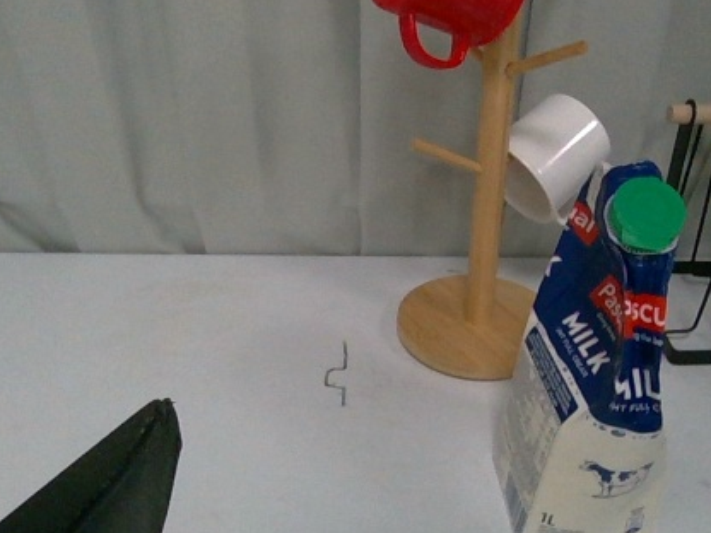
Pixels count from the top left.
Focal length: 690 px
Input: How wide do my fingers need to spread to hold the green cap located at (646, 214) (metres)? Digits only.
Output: 0.030
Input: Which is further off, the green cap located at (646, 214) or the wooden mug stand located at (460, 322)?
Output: wooden mug stand
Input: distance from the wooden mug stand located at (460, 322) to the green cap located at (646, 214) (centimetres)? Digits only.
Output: 26.3
